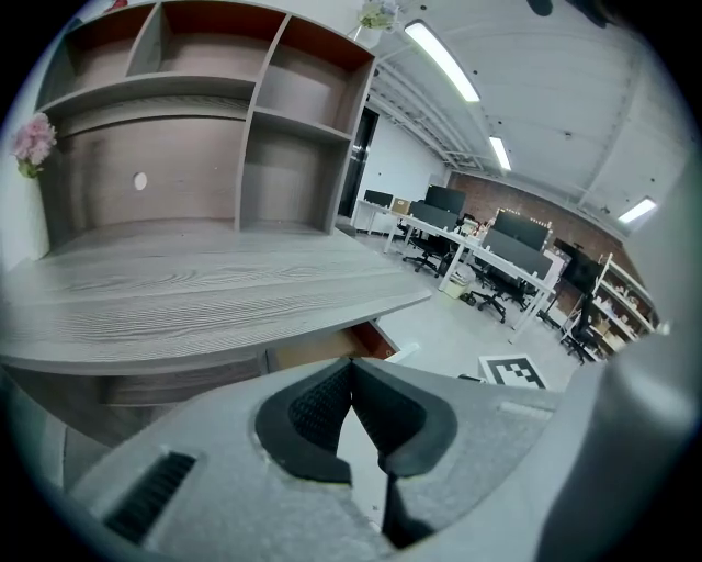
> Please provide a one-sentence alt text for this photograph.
A fisheye view past a gripper shows a grey wood-grain desk with shelves, with an office workspace in the background.
> how much further is the spot at <461, 349> than the spot at <291, 314> from the cam
Don't use digits.
One hundred four centimetres.
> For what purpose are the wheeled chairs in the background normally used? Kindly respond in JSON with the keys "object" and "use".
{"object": "office chair", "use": "sitting at a desk while working"}
> i need the depth for the spot at <487, 268>
Don't use digits.
Two hundred one centimetres.
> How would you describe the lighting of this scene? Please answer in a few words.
Bright artificial light from ceiling fixtures.
> Given the desk at <197, 285> and the spot at <480, 181>, return the one closer to the camera.
The desk at <197, 285>.
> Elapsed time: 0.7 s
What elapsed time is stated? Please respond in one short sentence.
The stated elapsed time is 0.7 s.
> the depth at the point at <368, 343>? Don't use digits.
Thirty-one centimetres.
